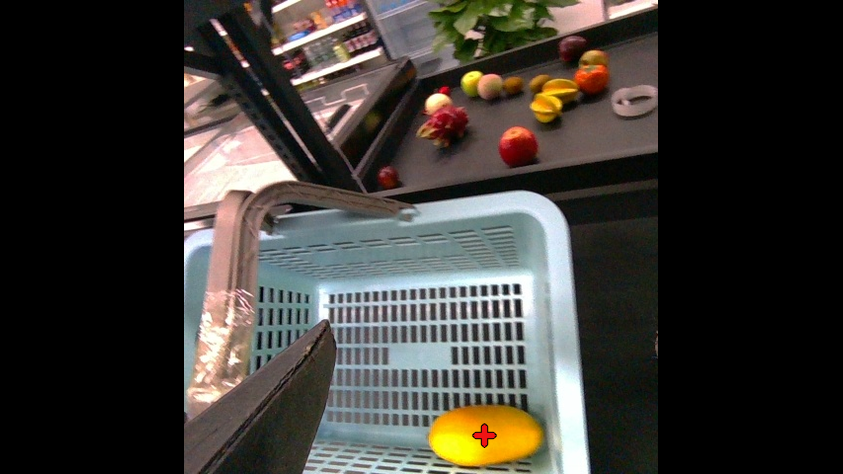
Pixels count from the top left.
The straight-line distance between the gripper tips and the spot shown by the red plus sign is 340 mm.
